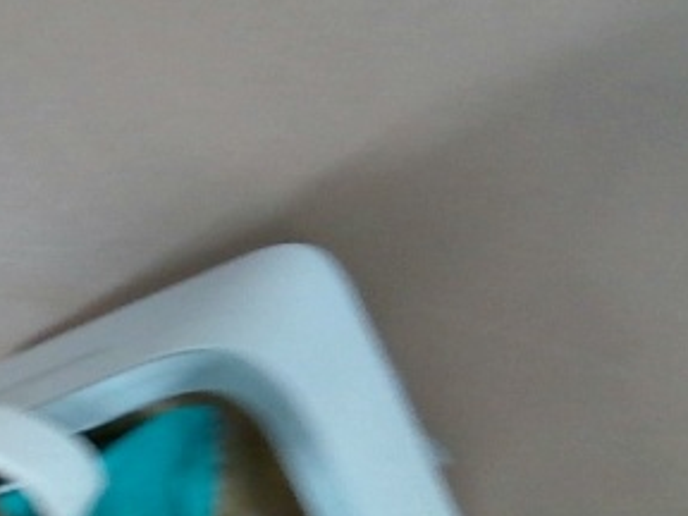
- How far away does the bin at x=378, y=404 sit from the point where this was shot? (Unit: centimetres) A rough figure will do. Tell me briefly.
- 25 cm from the camera.
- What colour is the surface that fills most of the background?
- Greyish beige
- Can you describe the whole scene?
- A pale, bluish-white object with a rounded corner and a raised rim sits at the lower left on a plain greyish-beige surface. Something teal and a curved white piece can be seen within the rim at the bottom left. A soft shadow spreads across the surface towards the upper right, and the image is somewhat blurred.
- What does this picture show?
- It shows a blurry close-up of the rounded corner of a pale container-like object with something teal inside, set against a plain surface.
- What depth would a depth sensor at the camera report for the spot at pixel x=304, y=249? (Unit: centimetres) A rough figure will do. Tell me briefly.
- Somewhere near 28 cm.
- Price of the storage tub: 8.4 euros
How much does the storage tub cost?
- 8.4 euros
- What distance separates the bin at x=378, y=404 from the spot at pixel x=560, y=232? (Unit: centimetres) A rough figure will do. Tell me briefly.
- approx 8 cm
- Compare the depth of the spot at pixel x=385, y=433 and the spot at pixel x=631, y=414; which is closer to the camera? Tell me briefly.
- The spot at pixel x=385, y=433, it seems.
